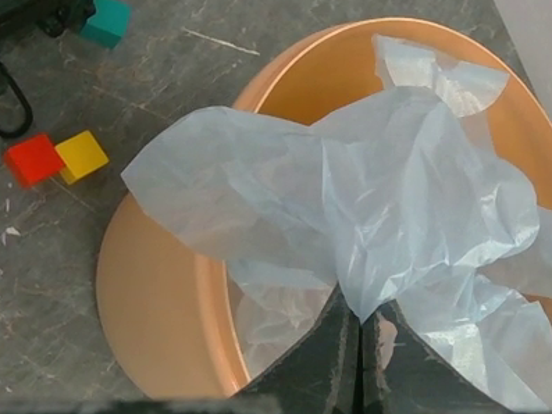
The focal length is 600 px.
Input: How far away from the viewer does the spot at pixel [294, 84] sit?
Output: About 27.1 cm.
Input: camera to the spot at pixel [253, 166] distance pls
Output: About 16.4 cm.
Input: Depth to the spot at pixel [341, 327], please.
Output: About 10.6 cm.
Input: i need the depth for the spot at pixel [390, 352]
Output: About 9.3 cm.
